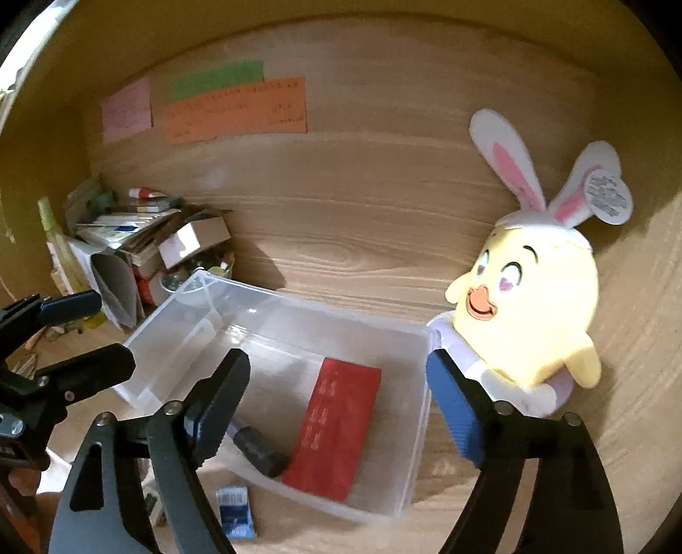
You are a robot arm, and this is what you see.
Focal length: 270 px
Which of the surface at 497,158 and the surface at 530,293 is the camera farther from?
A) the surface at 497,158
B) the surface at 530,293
A
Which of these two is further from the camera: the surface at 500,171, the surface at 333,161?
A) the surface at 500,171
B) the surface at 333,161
B
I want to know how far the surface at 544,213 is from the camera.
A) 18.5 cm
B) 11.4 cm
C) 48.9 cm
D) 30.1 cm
A
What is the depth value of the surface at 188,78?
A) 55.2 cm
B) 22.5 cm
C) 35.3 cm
B
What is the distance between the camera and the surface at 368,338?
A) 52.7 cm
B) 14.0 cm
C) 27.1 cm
C
